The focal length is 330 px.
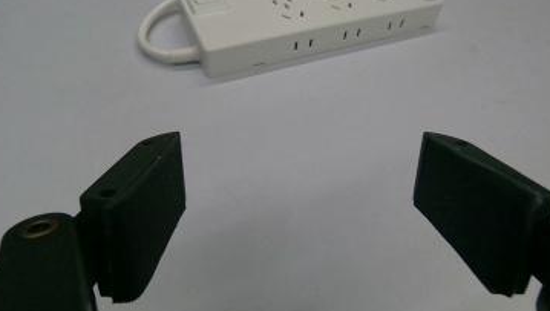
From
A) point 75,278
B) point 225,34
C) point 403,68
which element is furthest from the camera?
point 403,68

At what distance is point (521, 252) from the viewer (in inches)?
2.84

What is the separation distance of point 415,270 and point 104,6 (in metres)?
0.32

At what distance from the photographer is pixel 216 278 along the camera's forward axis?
0.527 feet

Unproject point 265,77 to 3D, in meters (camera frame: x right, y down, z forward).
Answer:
(-0.007, -0.058, 0.247)

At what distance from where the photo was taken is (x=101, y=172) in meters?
0.19

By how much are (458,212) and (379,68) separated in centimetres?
19.4

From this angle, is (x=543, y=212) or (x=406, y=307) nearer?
(x=543, y=212)

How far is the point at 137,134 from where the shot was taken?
210 millimetres

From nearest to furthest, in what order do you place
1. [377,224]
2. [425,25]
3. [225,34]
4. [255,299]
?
1. [255,299]
2. [377,224]
3. [225,34]
4. [425,25]

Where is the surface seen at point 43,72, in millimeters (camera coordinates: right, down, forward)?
(-167, -60, 239)

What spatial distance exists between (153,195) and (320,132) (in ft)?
0.49

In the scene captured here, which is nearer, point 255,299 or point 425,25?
point 255,299

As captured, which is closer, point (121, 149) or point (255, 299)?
point (255, 299)

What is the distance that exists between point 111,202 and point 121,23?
26.1cm

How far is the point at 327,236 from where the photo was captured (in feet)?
0.57

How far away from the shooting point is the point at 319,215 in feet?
0.60

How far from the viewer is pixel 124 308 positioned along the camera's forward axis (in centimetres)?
15.1

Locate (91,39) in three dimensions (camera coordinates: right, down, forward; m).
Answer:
(-0.147, -0.093, 0.265)

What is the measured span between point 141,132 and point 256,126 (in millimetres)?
73

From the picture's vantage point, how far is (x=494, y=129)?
22.7cm

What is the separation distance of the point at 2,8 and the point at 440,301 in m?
0.39

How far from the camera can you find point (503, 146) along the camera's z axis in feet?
0.72
